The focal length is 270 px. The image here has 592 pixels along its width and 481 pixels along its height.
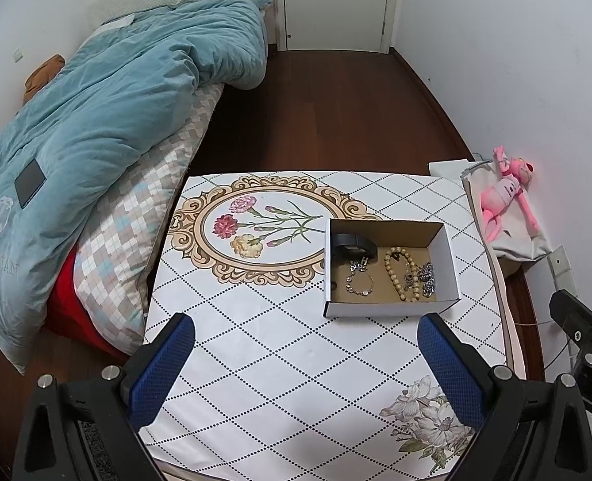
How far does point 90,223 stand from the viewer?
1.336 ft

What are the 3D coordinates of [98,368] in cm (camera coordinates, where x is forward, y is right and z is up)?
(67.8, -69.0, -44.7)

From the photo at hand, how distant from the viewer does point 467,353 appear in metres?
0.074

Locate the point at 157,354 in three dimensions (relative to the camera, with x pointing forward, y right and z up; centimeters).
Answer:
(7.9, -4.8, -3.9)

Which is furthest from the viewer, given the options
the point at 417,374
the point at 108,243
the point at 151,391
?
the point at 108,243

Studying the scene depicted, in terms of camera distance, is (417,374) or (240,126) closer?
(417,374)

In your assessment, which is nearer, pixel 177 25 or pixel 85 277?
pixel 85 277

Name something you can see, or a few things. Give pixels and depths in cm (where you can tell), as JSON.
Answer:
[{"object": "open cardboard box", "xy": [391, 313], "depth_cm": 34.5}, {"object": "blue quilt", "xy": [94, 112], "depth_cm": 38.4}, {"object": "table", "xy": [285, 360], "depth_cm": 34.2}, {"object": "silver bracelet", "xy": [360, 280]}, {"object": "black band", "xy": [353, 245]}]

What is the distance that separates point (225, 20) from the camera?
0.900 metres

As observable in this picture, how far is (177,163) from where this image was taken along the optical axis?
1.792 feet

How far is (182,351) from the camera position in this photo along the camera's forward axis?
96 millimetres

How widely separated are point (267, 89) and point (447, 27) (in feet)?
3.756

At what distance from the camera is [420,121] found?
4.273 feet

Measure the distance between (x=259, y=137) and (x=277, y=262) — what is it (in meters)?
0.994

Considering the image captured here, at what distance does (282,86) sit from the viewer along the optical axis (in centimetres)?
151.2

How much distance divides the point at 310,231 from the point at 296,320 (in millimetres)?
148

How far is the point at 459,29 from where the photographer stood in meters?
0.849

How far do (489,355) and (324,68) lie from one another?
76.05 inches
